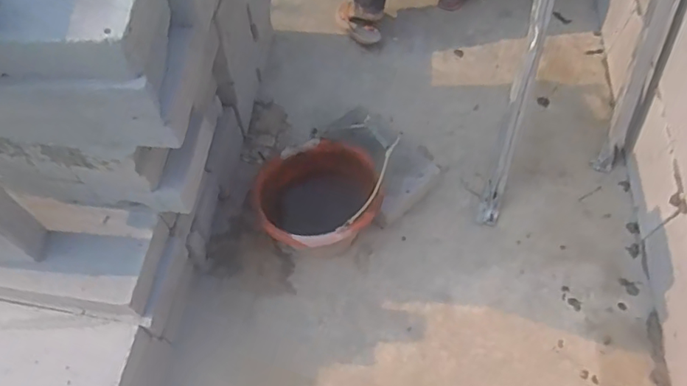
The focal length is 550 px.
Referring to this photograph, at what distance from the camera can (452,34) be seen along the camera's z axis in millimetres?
1765

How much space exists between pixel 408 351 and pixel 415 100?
2.407 feet

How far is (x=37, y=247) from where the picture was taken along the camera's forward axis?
1.054m

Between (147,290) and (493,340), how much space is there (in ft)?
2.612

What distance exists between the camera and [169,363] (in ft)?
3.975

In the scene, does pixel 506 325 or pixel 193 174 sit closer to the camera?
pixel 193 174

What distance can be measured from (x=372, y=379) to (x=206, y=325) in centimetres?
40.6

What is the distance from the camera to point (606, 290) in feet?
4.412

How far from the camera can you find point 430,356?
125.8 centimetres

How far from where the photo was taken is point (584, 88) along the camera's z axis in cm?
167.1

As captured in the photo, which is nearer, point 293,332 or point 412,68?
point 293,332

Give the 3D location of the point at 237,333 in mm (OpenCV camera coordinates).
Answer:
(-251, 333, 1258)

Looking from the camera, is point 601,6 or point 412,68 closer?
point 412,68

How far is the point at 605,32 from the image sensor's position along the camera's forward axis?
1714mm

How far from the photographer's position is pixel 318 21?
1.804 meters

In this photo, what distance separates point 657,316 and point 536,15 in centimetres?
76.0

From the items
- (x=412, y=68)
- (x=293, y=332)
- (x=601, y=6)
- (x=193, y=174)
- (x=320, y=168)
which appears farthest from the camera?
(x=601, y=6)

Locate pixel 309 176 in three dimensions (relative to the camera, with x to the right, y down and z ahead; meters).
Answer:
(-0.092, -0.041, 1.449)

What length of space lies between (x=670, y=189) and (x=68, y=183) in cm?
131.5

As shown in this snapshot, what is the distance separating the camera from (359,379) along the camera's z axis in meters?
1.209

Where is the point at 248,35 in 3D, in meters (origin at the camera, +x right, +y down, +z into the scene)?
(-0.257, -0.415, 1.469)

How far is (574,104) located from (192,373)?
128.2cm

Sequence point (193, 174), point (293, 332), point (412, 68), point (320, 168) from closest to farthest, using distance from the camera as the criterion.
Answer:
point (193, 174) < point (293, 332) < point (320, 168) < point (412, 68)
